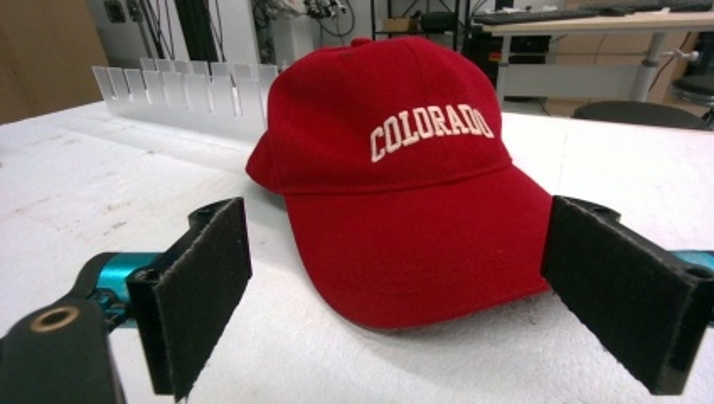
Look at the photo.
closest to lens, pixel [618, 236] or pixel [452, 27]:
Pixel [618, 236]
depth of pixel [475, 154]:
0.20 meters
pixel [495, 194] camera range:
0.19 meters
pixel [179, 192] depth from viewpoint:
0.29 meters
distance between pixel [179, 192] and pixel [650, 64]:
1.87 meters
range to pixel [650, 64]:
1.47 meters
